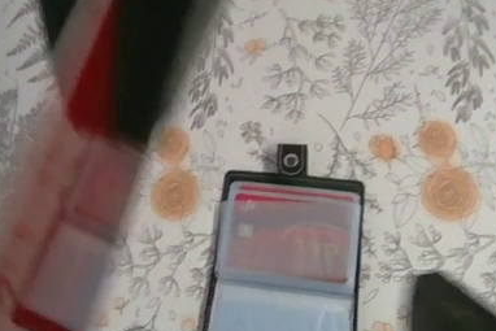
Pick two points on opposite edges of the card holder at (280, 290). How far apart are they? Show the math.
Real size ~ 10.3 cm
Endpoints: (209, 284), (356, 297)
Size in the image = sqrt((356 - 209)**2 + (297 - 284)**2) = 148 px
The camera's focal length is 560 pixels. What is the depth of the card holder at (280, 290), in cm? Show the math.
Depth = focal length * real size / size in the image = 560 * 10.3 / 148 = 39.0 cm
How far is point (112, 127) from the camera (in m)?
0.076
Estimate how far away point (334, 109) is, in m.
0.438
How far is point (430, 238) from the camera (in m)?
0.394
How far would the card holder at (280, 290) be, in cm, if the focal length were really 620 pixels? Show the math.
Depth = focal length * real size / size in the image = 620 * 10.3 / 148 = 43.1 cm
